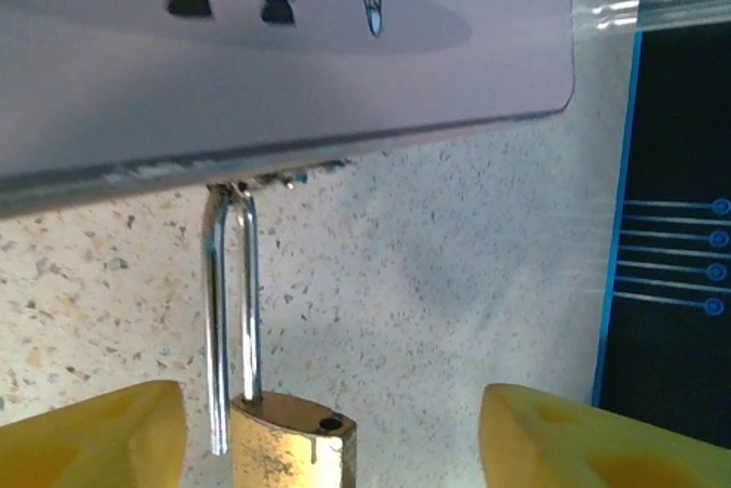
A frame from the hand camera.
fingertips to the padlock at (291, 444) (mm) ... 31
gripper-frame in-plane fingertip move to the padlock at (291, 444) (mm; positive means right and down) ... (-8, 26)
